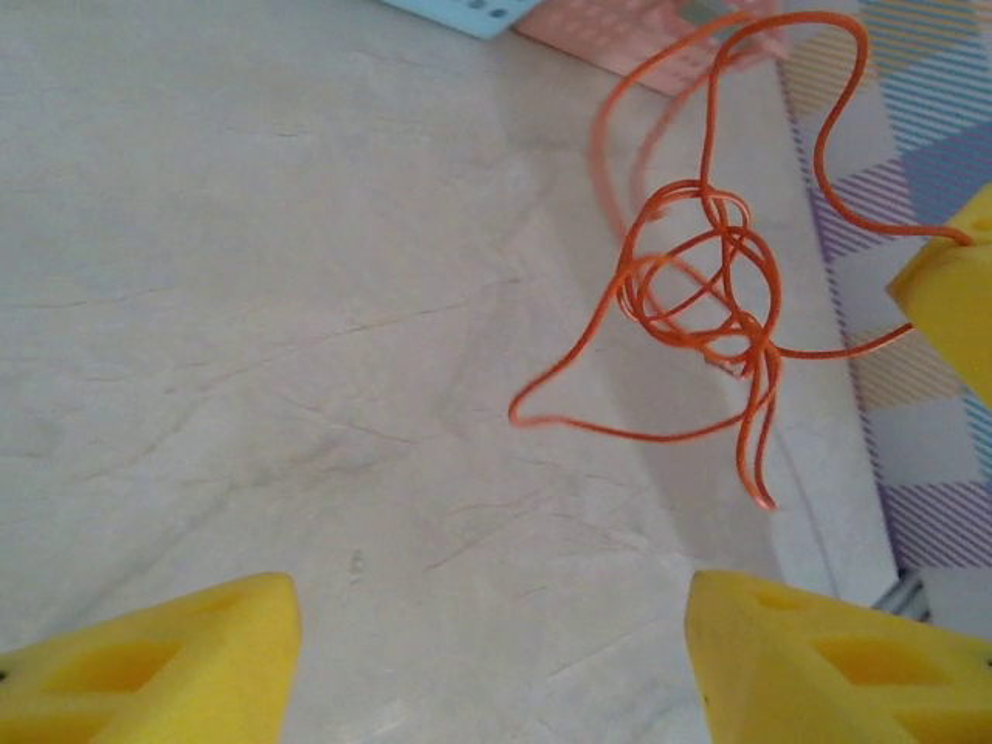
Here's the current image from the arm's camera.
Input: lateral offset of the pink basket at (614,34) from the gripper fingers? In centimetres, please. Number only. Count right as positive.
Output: 7.7
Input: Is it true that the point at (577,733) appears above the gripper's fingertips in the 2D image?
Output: no
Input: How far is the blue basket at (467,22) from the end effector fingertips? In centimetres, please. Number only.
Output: 30.1
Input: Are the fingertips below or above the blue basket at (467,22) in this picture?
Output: below
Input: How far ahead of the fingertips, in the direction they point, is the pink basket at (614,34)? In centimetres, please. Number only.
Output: 34.7
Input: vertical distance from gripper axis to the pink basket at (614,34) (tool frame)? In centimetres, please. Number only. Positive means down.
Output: -9.6
